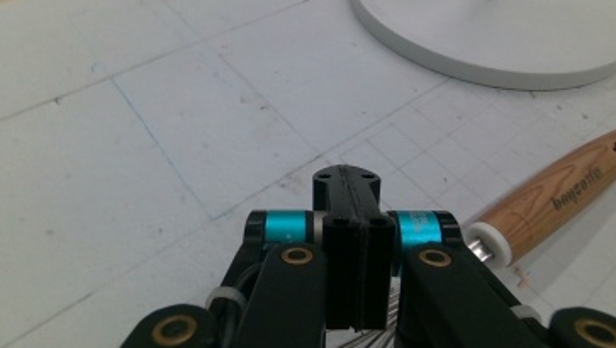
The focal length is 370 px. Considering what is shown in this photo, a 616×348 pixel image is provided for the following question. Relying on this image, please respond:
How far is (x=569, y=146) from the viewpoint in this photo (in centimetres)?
20.1

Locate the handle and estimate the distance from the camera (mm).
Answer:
[559, 194], 157 mm

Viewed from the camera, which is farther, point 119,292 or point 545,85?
point 545,85

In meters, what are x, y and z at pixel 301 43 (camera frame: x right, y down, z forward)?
(-0.005, -0.089, 0.252)

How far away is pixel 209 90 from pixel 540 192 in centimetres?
18.0

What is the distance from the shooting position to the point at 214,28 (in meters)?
0.260

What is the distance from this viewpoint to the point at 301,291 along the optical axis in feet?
0.199

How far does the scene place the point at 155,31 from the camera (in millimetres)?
256

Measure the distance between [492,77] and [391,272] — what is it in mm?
193

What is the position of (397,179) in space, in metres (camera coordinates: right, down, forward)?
(0.045, 0.003, 0.184)

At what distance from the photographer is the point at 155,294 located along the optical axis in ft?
0.480

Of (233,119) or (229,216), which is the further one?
(233,119)

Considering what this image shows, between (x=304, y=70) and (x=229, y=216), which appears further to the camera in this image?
(x=304, y=70)

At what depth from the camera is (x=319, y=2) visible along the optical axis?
0.285 meters

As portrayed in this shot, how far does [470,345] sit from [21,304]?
166 mm

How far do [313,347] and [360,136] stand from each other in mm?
160

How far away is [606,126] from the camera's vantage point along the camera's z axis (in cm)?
21.0

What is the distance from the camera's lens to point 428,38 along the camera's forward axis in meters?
0.238
